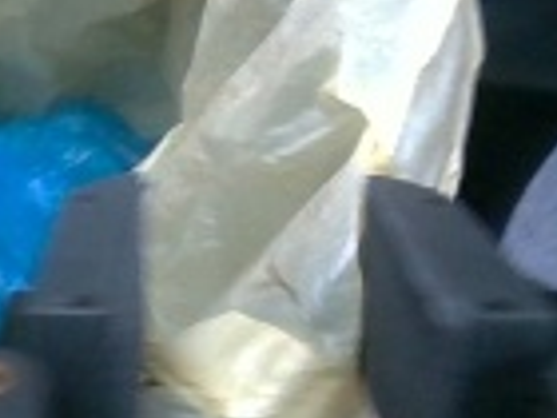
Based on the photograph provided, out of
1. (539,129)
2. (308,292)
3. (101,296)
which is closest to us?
(101,296)

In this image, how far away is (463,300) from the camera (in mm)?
83

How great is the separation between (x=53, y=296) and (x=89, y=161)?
0.201 metres

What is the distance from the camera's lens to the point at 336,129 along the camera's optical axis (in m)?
0.131

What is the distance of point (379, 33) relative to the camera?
0.457 ft

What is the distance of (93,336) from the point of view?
0.258 feet

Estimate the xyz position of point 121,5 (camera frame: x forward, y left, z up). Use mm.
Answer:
(255, 47, 59)

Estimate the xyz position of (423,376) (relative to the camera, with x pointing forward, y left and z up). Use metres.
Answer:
(0.086, -0.014, -0.017)

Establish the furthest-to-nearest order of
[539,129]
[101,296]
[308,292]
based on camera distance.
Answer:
[539,129] → [308,292] → [101,296]

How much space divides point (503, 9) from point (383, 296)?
0.425 meters

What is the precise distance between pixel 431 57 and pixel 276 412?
6.7 centimetres

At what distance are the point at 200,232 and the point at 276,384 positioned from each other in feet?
0.140

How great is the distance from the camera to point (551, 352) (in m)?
0.082

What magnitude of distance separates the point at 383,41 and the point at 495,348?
70mm

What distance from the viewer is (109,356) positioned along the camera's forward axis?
3.10 inches

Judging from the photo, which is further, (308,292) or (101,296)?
(308,292)

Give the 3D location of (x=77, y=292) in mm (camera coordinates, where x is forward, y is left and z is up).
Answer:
(82, 20, -8)

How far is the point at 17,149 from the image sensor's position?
0.919 ft

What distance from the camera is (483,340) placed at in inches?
3.14

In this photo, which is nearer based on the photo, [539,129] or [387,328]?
[387,328]

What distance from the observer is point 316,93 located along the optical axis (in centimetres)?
13.5
